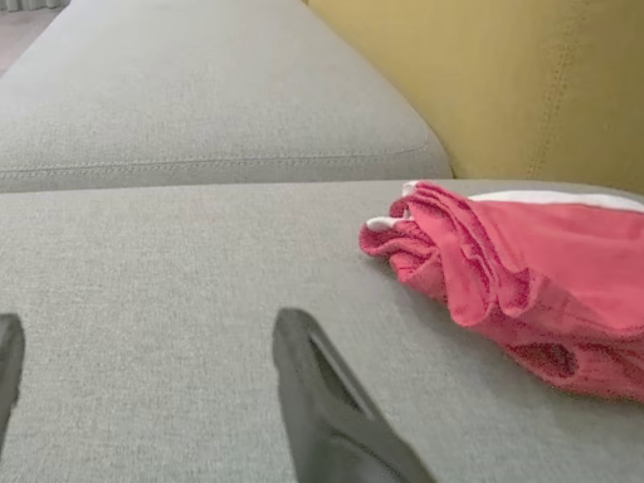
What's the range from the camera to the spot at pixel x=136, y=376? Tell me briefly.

10.3 inches or so.

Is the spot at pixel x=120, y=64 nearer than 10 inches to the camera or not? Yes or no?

no

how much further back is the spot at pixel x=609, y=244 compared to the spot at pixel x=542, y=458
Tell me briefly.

2.3 inches.

